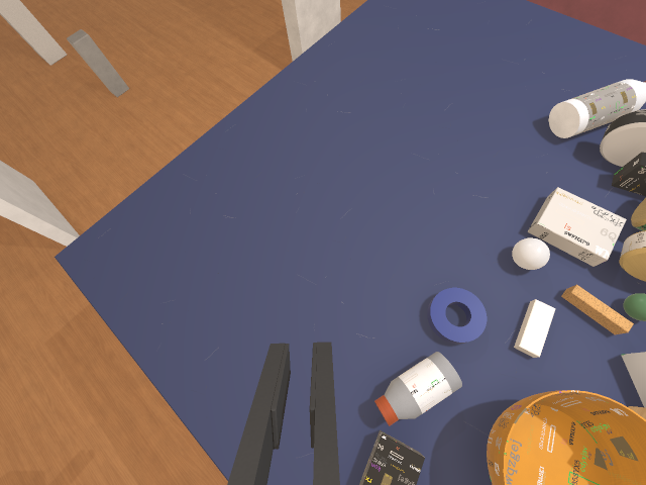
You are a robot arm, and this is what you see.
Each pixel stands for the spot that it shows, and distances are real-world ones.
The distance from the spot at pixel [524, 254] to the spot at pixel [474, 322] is 11.3 cm.
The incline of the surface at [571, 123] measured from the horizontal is 90 degrees.
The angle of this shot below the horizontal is 67 degrees.
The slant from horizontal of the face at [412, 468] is 0 degrees.
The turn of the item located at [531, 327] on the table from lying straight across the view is 60 degrees.
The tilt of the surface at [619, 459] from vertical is 17 degrees.
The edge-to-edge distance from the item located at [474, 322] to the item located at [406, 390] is 2.2 cm.
